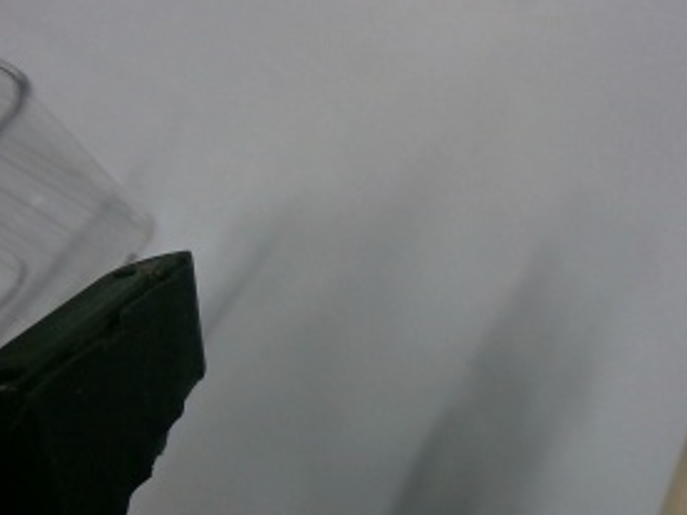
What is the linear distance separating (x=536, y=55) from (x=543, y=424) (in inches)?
6.06

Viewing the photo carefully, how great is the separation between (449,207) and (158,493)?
0.14 meters

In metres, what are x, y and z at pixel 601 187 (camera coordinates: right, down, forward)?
(0.100, -0.027, 0.199)

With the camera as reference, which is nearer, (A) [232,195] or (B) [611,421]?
(B) [611,421]

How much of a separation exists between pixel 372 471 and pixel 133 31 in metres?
0.21

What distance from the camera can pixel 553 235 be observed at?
194 mm

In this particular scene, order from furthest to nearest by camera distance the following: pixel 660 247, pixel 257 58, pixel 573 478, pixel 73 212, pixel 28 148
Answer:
1. pixel 257 58
2. pixel 73 212
3. pixel 660 247
4. pixel 573 478
5. pixel 28 148

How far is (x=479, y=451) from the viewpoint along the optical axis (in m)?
0.17

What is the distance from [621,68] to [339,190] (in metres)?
0.13

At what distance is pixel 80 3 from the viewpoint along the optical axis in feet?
0.84

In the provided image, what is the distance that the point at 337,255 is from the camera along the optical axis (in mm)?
199

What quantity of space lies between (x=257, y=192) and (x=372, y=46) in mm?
84

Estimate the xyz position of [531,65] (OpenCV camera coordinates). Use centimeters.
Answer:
(8.1, -8.3, 22.3)

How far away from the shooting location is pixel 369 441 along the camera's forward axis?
17.4cm

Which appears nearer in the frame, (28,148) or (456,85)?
(28,148)

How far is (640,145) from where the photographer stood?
0.669ft

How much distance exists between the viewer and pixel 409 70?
8.97 inches

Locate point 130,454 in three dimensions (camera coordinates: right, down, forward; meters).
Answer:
(-0.027, 0.026, 0.075)

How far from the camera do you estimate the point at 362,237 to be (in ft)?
0.66

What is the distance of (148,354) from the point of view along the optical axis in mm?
79

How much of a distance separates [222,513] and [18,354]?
0.12m

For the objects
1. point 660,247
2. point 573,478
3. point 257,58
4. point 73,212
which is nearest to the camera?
point 573,478

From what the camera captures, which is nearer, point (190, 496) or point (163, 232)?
point (190, 496)
